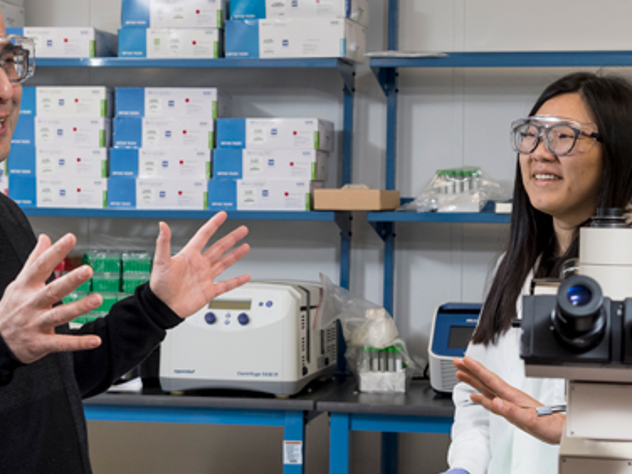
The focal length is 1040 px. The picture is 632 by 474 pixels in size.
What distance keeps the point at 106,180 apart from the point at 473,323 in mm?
1361

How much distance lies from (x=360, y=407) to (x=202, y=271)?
1.57 metres

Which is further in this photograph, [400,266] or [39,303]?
[400,266]

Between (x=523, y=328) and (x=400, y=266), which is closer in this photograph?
(x=523, y=328)

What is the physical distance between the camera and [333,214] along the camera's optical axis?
11.3ft

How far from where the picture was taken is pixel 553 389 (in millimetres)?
1888

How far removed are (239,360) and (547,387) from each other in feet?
4.72

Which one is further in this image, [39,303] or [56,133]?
[56,133]

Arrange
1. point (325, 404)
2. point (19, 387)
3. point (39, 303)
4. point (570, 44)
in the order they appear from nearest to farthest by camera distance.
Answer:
point (39, 303) < point (19, 387) < point (325, 404) < point (570, 44)

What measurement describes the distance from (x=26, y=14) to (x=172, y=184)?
1045 mm

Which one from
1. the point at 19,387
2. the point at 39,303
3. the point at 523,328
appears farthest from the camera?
the point at 19,387

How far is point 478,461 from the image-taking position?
2.02 m

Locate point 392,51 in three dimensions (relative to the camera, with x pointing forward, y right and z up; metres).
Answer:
(3.57, 0.26, 0.63)

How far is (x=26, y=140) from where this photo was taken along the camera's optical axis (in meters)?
3.69

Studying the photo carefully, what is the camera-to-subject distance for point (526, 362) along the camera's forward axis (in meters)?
0.88

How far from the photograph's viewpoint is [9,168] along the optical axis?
3.68 meters

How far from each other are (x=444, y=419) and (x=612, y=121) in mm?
1262

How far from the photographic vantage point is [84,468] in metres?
1.61

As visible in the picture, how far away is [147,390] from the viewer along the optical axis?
329cm

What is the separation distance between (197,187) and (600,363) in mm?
2765

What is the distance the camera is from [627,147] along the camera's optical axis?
205cm

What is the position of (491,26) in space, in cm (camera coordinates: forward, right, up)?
(373, 63, 75)

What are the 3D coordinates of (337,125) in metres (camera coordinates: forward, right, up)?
(3.84, 0.08, 0.41)
